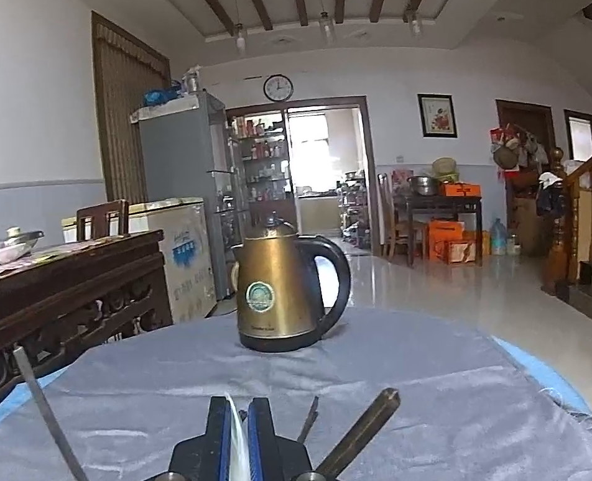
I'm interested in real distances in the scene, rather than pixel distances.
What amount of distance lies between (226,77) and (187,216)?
9.929 feet

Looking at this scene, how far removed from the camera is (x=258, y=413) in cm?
10.5

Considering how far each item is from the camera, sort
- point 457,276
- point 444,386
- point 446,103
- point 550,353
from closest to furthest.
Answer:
point 444,386, point 550,353, point 457,276, point 446,103

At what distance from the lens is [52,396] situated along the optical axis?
1.566ft

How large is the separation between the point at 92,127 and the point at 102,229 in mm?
1342

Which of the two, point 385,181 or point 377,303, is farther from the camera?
point 385,181

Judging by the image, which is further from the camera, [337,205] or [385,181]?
[337,205]

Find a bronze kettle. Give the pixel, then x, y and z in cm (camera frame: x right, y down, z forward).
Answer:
(283, 297), at (-2.0, 9.6, 63.8)

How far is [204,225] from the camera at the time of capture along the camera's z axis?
284.2cm

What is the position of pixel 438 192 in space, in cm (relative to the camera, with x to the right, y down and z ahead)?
(158.4, -57.2, 402.6)

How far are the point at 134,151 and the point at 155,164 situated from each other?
222 mm

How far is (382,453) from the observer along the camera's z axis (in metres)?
0.353

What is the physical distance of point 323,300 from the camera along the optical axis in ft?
2.252

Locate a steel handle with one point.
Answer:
[53,427]

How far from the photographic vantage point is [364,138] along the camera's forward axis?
4.747 meters

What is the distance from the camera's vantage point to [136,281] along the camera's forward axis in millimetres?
971

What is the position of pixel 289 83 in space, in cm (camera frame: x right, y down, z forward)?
(-2.2, -204.9, 469.1)

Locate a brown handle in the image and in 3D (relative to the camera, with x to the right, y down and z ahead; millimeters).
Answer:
(365, 427), at (24, 57, 109)

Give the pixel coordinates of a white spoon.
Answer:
(237, 458)

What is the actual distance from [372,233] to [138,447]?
15.300ft

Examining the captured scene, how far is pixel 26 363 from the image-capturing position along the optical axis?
0.167 meters
